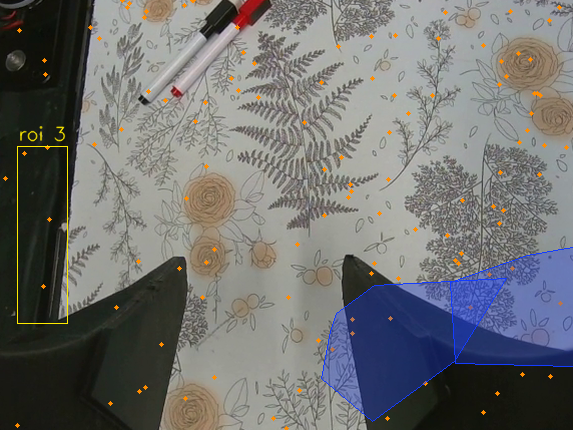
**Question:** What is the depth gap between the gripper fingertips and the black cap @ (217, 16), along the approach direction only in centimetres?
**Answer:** I'd say 22.9 centimetres.

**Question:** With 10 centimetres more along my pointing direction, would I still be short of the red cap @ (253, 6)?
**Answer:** Yes.

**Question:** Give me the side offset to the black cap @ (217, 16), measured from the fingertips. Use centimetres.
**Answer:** My estimate is 3.8 centimetres left.

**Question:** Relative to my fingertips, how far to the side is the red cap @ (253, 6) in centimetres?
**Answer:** Best guess: 1.0 centimetres left.

